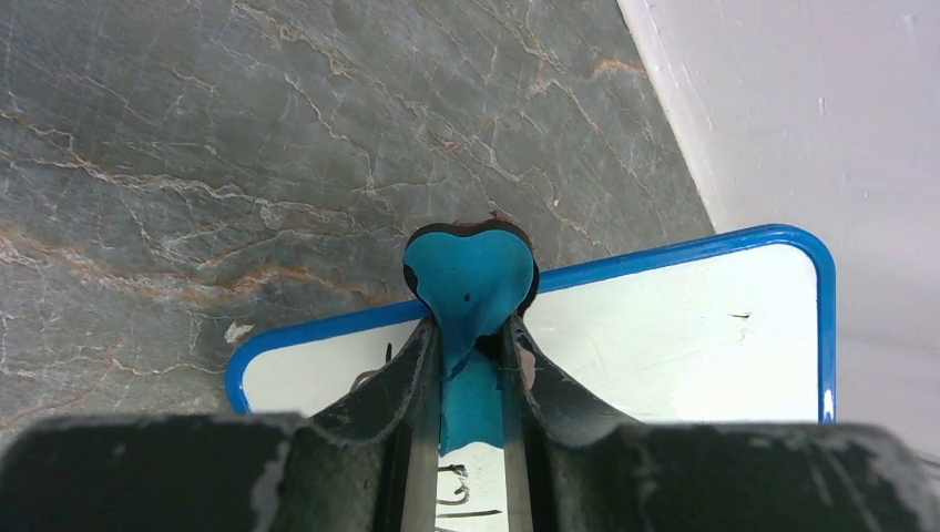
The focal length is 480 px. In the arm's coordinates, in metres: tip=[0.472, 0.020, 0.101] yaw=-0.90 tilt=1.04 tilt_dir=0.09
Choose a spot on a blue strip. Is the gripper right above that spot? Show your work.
Blue strip: at (599, 270)
Where the gripper would land: (336, 298)
Gap right in the picture ≈ 0.036 m
Gap up in the picture ≈ 0.016 m
Picture right, in the arm's axes = (cos(yaw), sin(yaw)) = (cos(-0.90), sin(-0.90)) = (0.622, -0.783)
Picture up, in the arm's axes = (-sin(yaw), cos(yaw)) = (0.783, 0.622)
Move = gap right · picture right + gap up · picture up = 0.036 · (0.622, -0.783) + 0.016 · (0.783, 0.622) = (0.035, -0.018) m
Goal = tip + move = (0.472, 0.020) + (0.035, -0.018) = (0.507, 0.002) m
Distance to move = √(0.035² + (-0.018)²) = 0.039 m
Lined up (within 0.02 m)? 0.039 ≥ 0.02, so no
